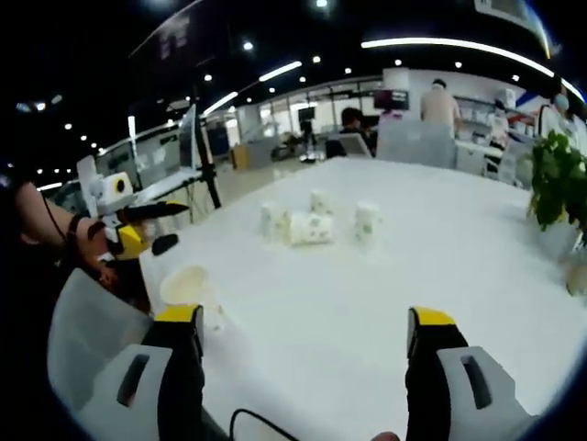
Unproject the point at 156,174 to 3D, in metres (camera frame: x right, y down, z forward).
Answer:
(-4.386, -1.468, 4.439)

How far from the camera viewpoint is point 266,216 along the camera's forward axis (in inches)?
15.80

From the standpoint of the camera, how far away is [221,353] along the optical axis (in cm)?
19.8

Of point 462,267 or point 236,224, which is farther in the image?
point 236,224

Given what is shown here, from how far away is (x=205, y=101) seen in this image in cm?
454.2

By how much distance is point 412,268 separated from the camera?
28.9 cm

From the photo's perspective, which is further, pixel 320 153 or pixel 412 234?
pixel 320 153

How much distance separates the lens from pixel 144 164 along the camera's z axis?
4.172 meters

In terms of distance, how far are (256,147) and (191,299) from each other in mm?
5425

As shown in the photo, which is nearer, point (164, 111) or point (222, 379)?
point (222, 379)

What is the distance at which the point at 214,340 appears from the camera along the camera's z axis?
0.215 meters

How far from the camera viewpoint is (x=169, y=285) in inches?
7.66

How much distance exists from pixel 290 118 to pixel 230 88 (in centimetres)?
206.8

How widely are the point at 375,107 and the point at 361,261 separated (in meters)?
2.910

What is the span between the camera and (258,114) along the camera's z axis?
17.146ft

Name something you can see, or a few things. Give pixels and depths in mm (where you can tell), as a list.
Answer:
- grey sleeve [87, 331]
- tipped cup [310, 229]: 373 mm
- tripod [204, 152]: 691 mm

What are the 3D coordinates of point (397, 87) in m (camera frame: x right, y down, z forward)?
(2.336, -3.379, 3.563)

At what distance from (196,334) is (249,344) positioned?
170 mm
